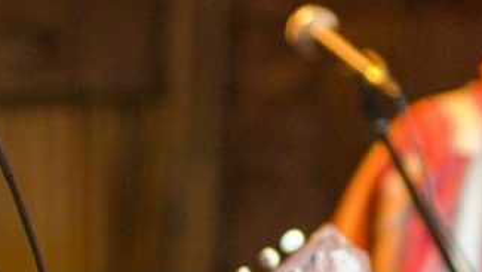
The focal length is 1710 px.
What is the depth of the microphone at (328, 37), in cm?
315.0
